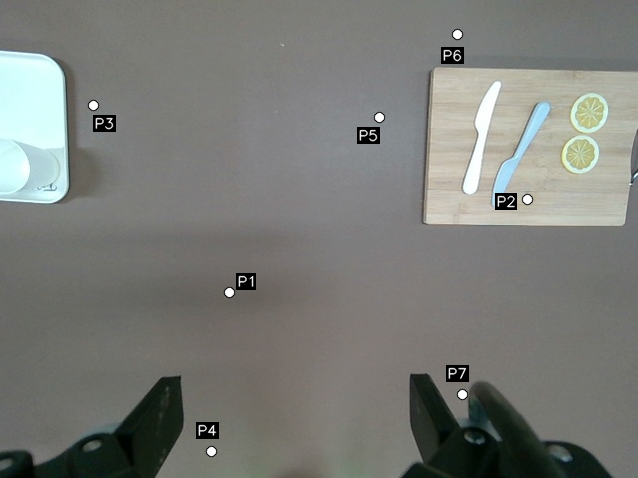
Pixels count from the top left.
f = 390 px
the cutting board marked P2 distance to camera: 62.1 cm
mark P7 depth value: 68.1 cm
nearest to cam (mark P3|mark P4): mark P3
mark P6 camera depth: 58.4 cm
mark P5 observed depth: 60.1 cm
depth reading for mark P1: 63.9 cm
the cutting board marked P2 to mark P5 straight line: 27.6 cm
